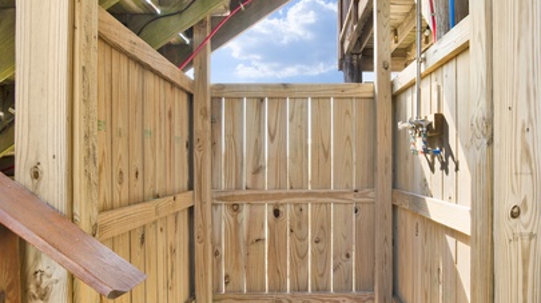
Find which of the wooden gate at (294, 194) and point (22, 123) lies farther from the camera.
wooden gate at (294, 194)

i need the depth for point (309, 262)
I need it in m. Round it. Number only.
3.2

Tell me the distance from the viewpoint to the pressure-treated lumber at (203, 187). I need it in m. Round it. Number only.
3.0

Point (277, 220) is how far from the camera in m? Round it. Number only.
3.1

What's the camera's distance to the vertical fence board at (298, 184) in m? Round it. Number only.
3.1

